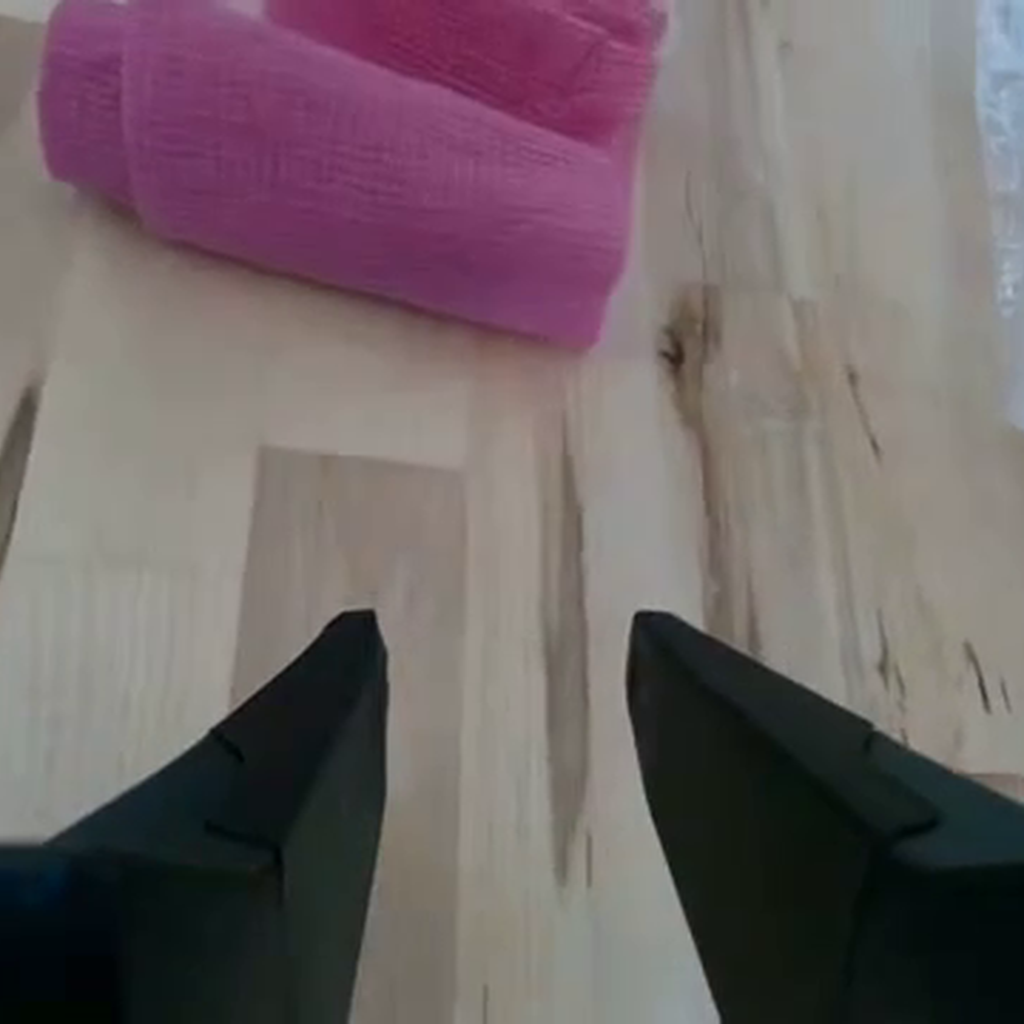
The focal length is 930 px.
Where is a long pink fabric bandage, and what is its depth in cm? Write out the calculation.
Location: (294, 157)
Endpoints: (43, 75), (624, 257)
Size in the image = sqrt((624 - 43)^2 + (257 - 75)^2) = 609 px
True size: about 11.8 cm
Depth = focal length * true size / size in the image = 930 * 11.8 / 609 = 18.0 cm
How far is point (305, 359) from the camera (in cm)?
19.6
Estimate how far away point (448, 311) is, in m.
0.202
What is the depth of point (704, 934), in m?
0.083
